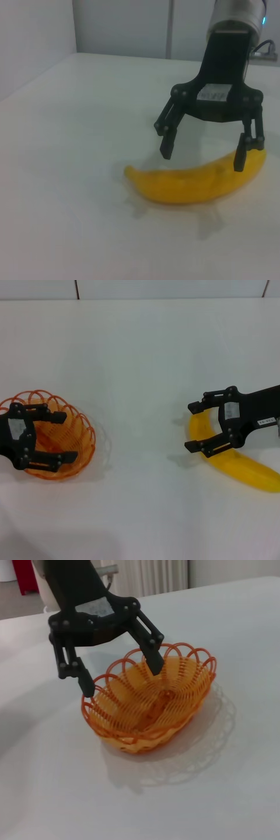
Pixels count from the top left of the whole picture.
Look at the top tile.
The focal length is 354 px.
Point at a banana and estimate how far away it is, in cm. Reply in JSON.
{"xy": [191, 185], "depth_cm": 37.8}
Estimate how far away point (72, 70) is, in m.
0.773
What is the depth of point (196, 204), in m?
0.387
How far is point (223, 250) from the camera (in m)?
0.332
